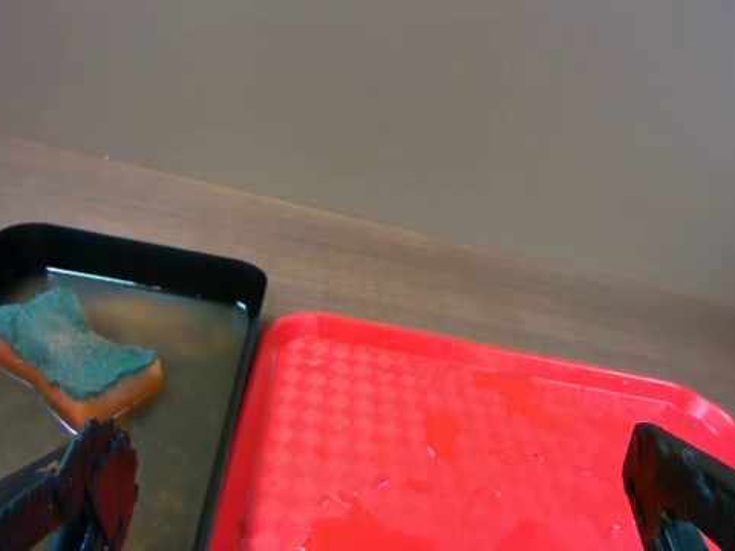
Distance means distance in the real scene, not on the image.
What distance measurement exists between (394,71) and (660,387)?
0.40 meters

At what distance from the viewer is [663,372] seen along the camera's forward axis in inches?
19.01

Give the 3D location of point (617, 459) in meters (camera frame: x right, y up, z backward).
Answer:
(0.183, -0.135, -0.356)

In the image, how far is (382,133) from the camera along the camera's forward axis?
1.846 ft

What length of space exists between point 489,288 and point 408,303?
11.8 cm

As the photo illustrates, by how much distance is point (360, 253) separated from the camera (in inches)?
21.03

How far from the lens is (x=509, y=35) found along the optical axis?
1.675 feet

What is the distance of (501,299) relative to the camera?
0.53 m

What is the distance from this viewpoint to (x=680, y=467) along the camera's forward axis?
76 millimetres

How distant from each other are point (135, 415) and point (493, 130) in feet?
1.51

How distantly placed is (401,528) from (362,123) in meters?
0.42

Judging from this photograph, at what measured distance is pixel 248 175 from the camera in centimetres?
58.5

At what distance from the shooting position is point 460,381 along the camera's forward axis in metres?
0.39

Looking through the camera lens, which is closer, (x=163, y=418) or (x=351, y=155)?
(x=163, y=418)

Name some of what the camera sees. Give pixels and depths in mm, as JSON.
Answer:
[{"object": "sponge", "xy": [74, 355], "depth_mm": 276}, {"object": "black tray", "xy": [150, 253], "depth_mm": 374}, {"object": "red tray", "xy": [532, 400], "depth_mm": 391}]

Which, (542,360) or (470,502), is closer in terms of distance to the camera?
(470,502)

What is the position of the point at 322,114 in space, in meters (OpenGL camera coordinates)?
(-0.050, 0.178, -0.551)

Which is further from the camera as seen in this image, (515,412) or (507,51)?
(507,51)
